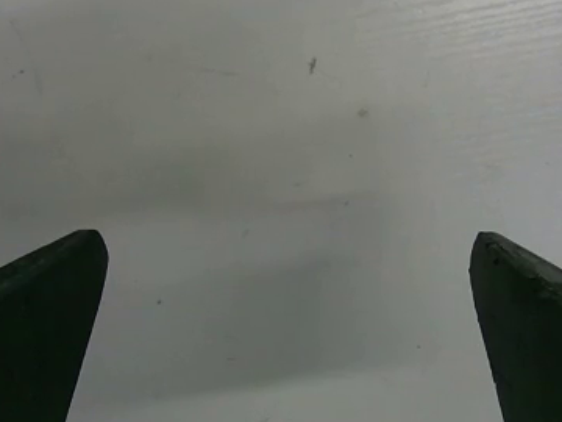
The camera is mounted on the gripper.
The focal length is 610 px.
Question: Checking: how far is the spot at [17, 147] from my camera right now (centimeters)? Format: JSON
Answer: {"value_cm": 20}

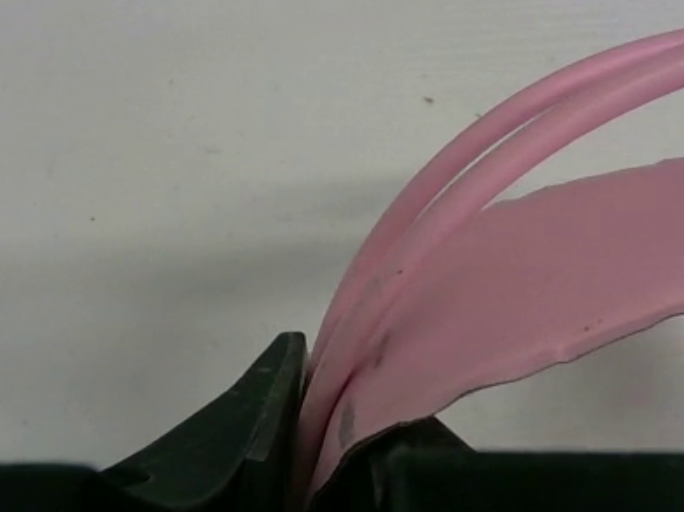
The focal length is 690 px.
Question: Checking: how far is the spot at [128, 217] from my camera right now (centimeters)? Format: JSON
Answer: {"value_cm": 28}

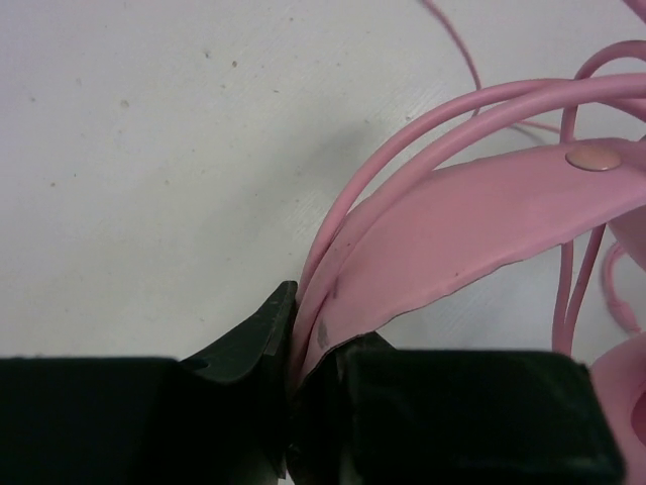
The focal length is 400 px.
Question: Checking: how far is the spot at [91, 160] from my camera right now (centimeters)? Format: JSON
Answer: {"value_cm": 35}

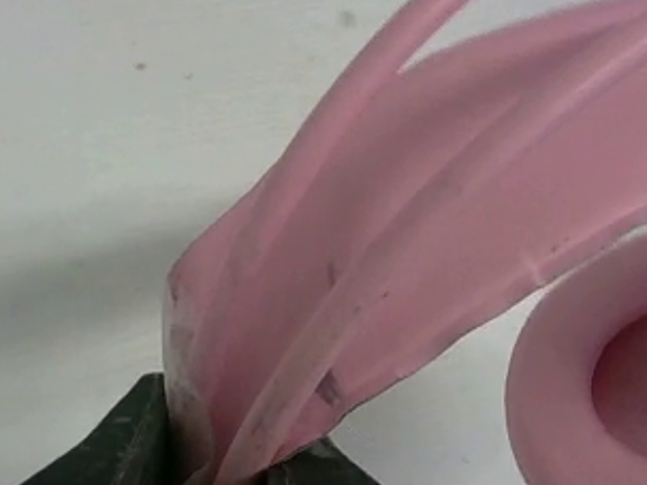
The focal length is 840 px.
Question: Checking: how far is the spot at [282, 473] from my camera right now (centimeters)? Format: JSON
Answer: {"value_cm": 10}

